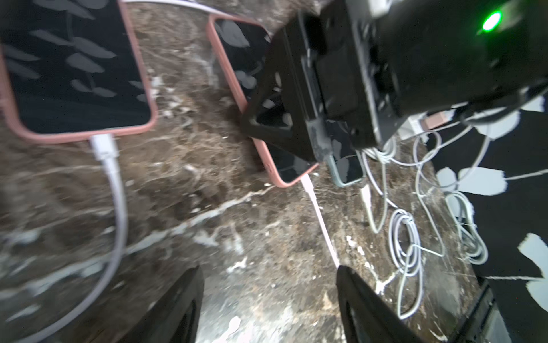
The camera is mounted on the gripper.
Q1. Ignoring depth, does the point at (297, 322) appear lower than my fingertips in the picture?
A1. Yes

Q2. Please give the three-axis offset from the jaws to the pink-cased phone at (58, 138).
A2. Left: 129 mm; up: 49 mm; forward: 50 mm

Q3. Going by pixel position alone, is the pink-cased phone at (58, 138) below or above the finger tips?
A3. Above

